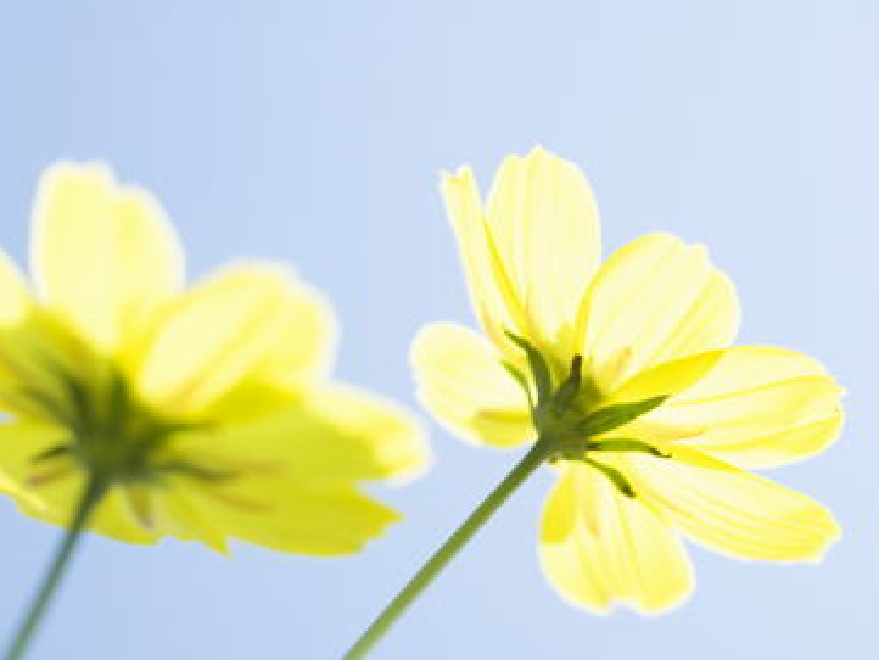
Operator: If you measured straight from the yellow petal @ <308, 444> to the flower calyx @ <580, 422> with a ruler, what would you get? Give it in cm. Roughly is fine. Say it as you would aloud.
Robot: six centimetres
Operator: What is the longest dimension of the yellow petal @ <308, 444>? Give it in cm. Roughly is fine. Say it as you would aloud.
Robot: three centimetres
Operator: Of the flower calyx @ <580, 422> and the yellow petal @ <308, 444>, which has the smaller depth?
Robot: the yellow petal
